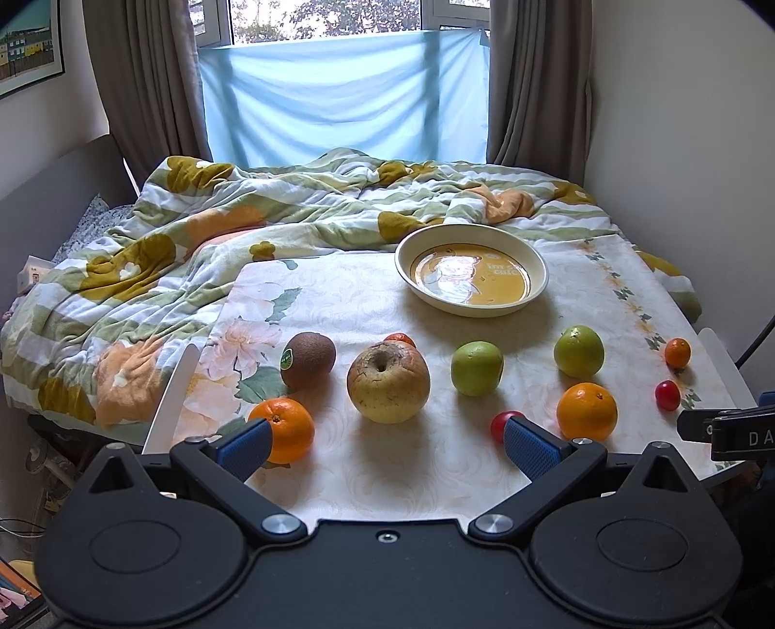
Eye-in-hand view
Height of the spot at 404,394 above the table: 5cm.
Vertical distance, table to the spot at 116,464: 20cm.
